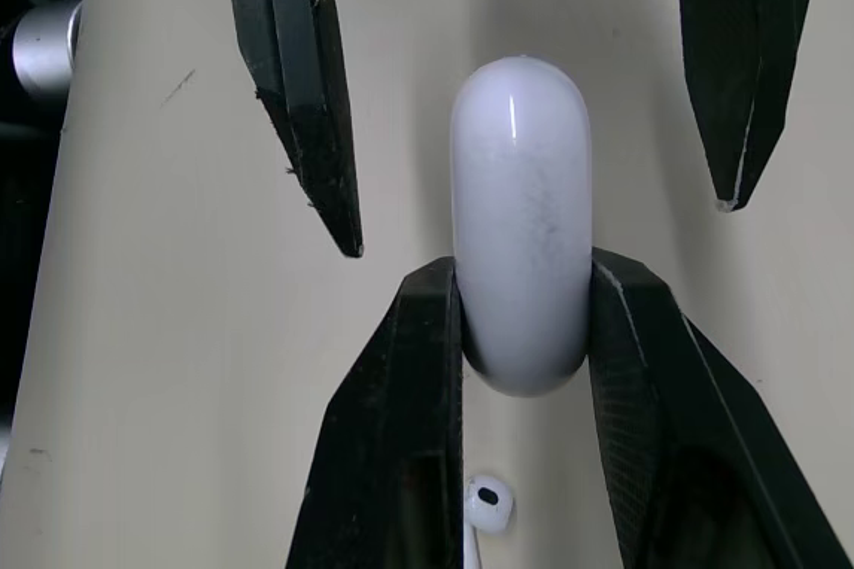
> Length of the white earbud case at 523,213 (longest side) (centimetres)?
5.0
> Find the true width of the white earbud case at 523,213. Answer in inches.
0.8
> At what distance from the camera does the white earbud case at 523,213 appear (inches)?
3.1
